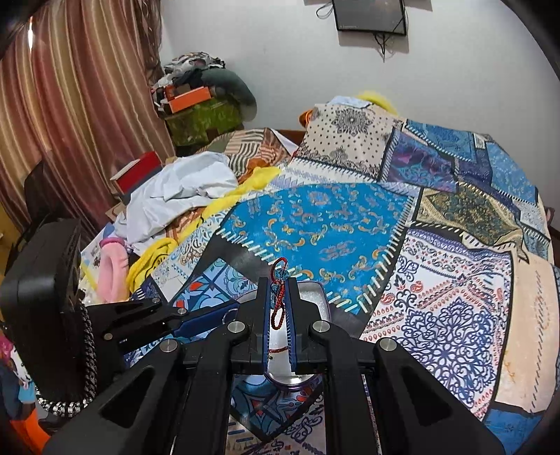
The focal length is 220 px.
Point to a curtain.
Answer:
(70, 105)

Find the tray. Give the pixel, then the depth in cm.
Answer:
(315, 294), 19.4 cm

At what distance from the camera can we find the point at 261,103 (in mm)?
1465

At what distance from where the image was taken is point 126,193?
35.71 inches

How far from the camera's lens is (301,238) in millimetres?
268

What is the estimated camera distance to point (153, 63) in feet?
4.182

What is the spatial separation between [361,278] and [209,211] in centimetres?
32.3

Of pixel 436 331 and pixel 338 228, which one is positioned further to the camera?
pixel 338 228

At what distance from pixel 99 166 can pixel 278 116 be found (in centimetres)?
142.7

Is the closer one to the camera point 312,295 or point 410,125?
point 312,295

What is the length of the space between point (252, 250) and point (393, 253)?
0.170m

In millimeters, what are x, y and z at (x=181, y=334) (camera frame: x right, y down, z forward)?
(-67, 75, 135)

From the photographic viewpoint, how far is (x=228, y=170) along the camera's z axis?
0.819 metres

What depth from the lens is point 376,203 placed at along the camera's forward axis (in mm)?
322

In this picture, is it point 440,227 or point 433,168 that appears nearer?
point 440,227

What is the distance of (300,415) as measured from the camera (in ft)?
0.425

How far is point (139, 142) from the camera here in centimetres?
137.5

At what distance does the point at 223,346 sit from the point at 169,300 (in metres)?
0.257

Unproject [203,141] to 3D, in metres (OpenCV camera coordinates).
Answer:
(-0.495, -0.635, 1.389)

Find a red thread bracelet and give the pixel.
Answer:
[278, 311]
